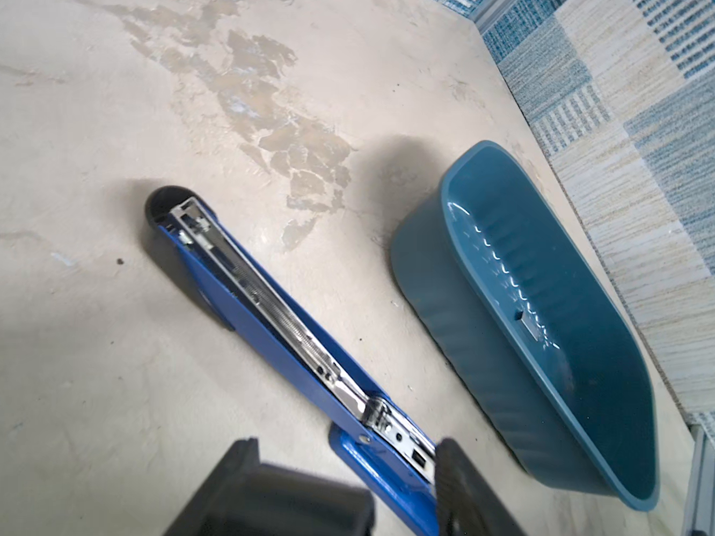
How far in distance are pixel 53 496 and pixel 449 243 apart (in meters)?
0.20

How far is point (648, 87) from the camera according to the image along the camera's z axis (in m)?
0.54

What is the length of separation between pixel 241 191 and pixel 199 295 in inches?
2.67

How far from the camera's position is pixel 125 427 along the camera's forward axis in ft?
0.46

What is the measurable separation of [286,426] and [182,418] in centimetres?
5.0

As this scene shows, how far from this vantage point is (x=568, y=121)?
624 mm

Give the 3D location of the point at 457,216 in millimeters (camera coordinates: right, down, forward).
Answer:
(93, -46, 341)

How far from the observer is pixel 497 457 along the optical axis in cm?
26.7

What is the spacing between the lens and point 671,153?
53.9cm

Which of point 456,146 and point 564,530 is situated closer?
point 564,530

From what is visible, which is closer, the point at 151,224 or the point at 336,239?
the point at 151,224

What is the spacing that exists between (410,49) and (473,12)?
0.34 metres

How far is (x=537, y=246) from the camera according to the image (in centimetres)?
34.0

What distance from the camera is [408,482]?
189 millimetres

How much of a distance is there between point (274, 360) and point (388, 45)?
366mm

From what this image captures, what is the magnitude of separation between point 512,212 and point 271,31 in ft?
0.84

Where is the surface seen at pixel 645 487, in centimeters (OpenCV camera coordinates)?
(19.0, 13.5, 25.1)

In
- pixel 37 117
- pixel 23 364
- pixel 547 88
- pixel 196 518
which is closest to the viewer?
pixel 196 518

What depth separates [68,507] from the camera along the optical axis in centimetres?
12.4

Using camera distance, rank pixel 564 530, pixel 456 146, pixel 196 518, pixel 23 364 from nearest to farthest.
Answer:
pixel 196 518 → pixel 23 364 → pixel 564 530 → pixel 456 146

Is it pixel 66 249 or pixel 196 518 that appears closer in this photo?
pixel 196 518

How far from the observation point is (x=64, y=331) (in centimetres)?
13.9

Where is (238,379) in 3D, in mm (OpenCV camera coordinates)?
(-57, 49, 174)
